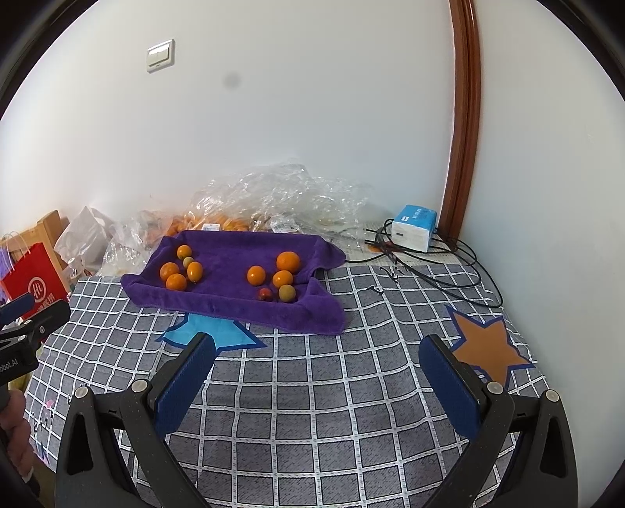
From where the picture was taken, point [483, 131] is about 42 cm away.
From where the picture was taken, point [158, 160] is about 52 cm away.
Point [347, 288] sits 40 cm from the camera.
The distance between the camera and point [449, 105] comes out to 46 cm.
Point [349, 66] has a depth from the camera of 42 cm.
